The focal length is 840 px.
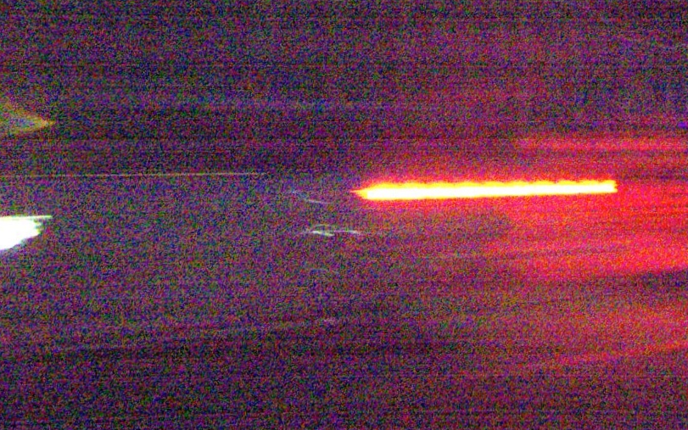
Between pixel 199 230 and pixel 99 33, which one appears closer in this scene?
pixel 199 230

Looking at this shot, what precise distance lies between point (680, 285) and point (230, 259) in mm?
4281

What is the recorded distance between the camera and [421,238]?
17.8ft

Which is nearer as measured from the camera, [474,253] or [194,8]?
[474,253]

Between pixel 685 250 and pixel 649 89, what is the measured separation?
201 feet

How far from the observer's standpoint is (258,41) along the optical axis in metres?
51.9

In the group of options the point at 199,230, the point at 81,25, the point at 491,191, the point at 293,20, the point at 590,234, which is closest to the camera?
the point at 199,230

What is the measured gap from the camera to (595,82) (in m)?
62.7

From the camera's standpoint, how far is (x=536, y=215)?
5702 millimetres

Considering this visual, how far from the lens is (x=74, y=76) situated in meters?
48.2

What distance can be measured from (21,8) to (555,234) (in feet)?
154

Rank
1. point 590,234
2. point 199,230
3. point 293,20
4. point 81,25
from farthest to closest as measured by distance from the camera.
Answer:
point 293,20 > point 81,25 > point 590,234 > point 199,230

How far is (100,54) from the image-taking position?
160ft

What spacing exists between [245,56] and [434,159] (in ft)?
157

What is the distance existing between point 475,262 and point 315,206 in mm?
1172

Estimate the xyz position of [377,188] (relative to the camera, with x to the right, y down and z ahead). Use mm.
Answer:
(219, -162, 5354)

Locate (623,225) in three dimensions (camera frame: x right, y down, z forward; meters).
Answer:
(2.07, 0.09, 5.99)

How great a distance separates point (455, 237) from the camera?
5.49 metres

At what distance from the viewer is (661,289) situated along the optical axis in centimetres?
712

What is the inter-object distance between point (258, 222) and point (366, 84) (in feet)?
164

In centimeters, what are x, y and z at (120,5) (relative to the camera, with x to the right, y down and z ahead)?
(-1229, -1141, 4928)

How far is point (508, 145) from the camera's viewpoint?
18.8 ft
